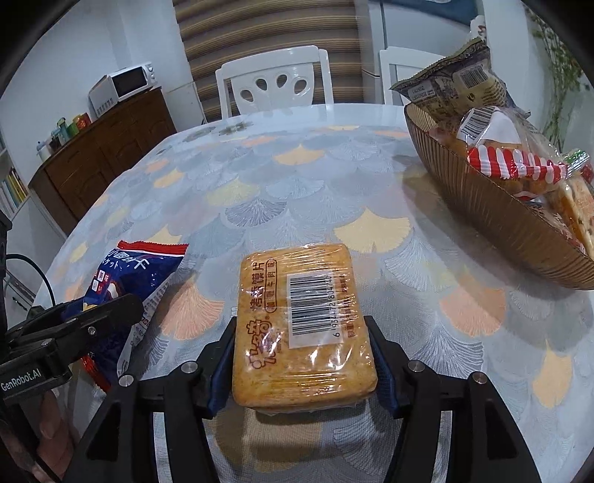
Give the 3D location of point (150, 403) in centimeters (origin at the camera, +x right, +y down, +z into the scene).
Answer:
(-5.2, 5.0, 5.7)

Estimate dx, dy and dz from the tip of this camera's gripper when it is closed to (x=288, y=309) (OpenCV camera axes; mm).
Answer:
(-5, -18, -37)

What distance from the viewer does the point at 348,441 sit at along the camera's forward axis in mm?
82

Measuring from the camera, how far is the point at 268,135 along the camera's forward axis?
0.315 meters

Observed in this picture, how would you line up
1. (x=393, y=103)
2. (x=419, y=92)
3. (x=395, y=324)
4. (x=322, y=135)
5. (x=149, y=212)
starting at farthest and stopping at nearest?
1. (x=393, y=103)
2. (x=322, y=135)
3. (x=149, y=212)
4. (x=419, y=92)
5. (x=395, y=324)

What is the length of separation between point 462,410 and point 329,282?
76 millimetres

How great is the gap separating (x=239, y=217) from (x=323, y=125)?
0.845ft

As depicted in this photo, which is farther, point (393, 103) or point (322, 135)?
point (393, 103)

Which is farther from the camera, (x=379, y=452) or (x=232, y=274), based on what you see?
(x=232, y=274)

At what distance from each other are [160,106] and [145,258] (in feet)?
5.991

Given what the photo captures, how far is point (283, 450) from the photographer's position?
8.2cm

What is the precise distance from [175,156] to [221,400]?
39.5 centimetres

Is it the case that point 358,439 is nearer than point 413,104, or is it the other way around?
point 358,439

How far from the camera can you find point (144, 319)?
0.119 meters

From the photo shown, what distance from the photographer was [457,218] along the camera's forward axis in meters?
0.150

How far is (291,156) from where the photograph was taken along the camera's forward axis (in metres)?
0.248

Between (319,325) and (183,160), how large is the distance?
34.5cm

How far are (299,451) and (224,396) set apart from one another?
48mm

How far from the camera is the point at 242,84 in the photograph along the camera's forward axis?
54.8 cm

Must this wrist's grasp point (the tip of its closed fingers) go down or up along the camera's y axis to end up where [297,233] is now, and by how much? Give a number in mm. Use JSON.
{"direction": "up", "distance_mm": 58}

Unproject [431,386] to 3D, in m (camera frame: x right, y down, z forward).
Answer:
(0.045, 0.041, 0.059)

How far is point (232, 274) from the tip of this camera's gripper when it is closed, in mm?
59

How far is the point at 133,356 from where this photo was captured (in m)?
0.119

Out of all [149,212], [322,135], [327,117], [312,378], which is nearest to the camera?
[312,378]

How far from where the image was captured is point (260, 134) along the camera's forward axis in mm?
347

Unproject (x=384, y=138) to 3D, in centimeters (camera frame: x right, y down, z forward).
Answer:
(11.0, -16.0, 25.0)

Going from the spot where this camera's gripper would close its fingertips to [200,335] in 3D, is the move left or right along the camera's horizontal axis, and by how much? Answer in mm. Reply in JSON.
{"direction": "left", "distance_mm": 61}
